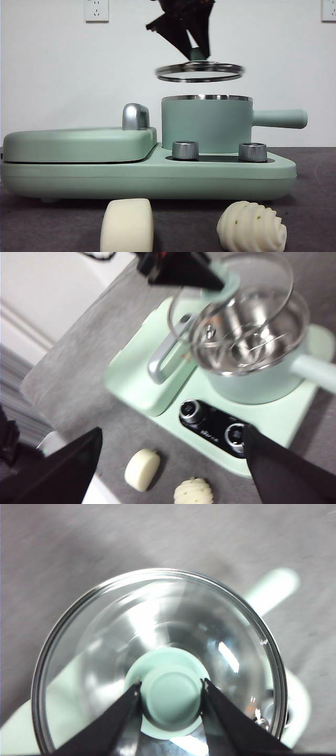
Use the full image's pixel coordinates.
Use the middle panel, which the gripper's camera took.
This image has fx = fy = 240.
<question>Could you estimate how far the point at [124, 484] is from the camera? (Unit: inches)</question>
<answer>16.8 inches</answer>
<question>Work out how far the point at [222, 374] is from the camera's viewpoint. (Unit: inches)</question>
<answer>11.7 inches</answer>
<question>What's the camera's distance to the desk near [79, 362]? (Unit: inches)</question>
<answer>28.1 inches</answer>
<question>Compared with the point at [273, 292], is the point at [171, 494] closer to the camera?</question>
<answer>no</answer>
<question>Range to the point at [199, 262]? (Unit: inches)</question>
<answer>11.1 inches</answer>
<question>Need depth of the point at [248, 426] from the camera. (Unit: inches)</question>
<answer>12.6 inches</answer>
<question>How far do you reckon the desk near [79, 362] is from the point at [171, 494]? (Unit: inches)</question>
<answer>19.4 inches</answer>
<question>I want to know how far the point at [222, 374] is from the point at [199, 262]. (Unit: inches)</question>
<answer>5.4 inches</answer>
